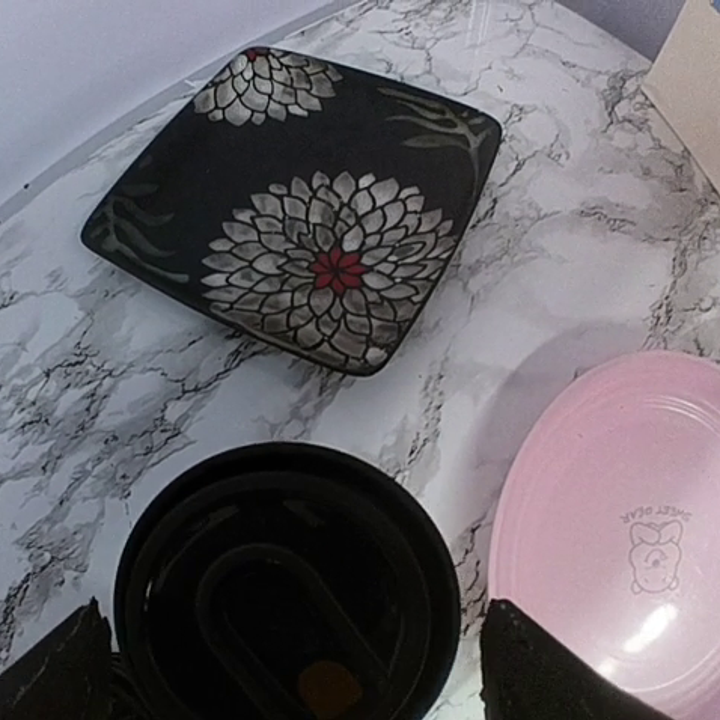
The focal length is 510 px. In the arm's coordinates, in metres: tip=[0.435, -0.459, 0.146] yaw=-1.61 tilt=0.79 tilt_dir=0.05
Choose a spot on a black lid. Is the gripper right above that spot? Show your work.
Black lid: pixel (288, 583)
Where the gripper would land: (303, 621)
Gap right in the picture ≈ -0.003 m
Gap up in the picture ≈ 0.010 m
Picture right, in the arm's axes = (cos(yaw), sin(yaw)) = (cos(-1.61), sin(-1.61)) = (-0.039, -0.999)
Picture up, in the arm's axes = (-sin(yaw), cos(yaw)) = (0.999, -0.039)
Move = gap right × picture right + gap up × picture up = -0.003 × (-0.039, -0.999) + 0.010 × (0.999, -0.039) = (0.010, 0.003) m
Goal = tip + move = (0.435, -0.459) + (0.010, 0.003) = (0.445, -0.456) m
Length of the move = √(0.010² + 0.003²) = 0.010 m
Lined up (within 0.02 m)? 0.010 < 0.02, so yes
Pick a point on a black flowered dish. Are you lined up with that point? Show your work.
Black flowered dish: pixel (302, 202)
Where the gripper would land: (303, 621)
Gap right in the picture ≈ -0.004 m
Gap up in the picture ≈ 0.204 m
Picture right, in the arm's axes = (cos(yaw), sin(yaw)) = (cos(-1.61), sin(-1.61)) = (-0.039, -0.999)
Picture up, in the arm's axes = (-sin(yaw), cos(yaw)) = (0.999, -0.039)
Move = gap right × picture right + gap up × picture up = -0.004 × (-0.039, -0.999) + 0.204 × (0.999, -0.039) = (0.204, -0.004) m
Goal = tip + move = (0.435, -0.459) + (0.204, -0.004) = (0.639, -0.463) m
Length of the move = √(0.204² + (-0.004)²) = 0.204 m
Lined up (within 0.02 m)? 0.204 ≥ 0.02, so no
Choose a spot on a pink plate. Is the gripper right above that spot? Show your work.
Pink plate: pixel (627, 546)
Where the gripper would land: (303, 621)
Gap right in the picture ≈ 0.150 m
Gap up in the picture ≈ 0.006 m
Picture right, in the arm's axes = (cos(yaw), sin(yaw)) = (cos(-1.61), sin(-1.61)) = (-0.039, -0.999)
Picture up, in the arm's axes = (-sin(yaw), cos(yaw)) = (0.999, -0.039)
Move = gap right × picture right + gap up × picture up = 0.150 × (-0.039, -0.999) + 0.006 × (0.999, -0.039) = (0.000, -0.150) m
Goal = tip + move = (0.435, -0.459) + (0.000, -0.150) = (0.435, -0.609) m
Length of the move = √(0.000² + (-0.150)²) = 0.150 m
Lined up (within 0.02 m)? 0.150 ≥ 0.02, so no
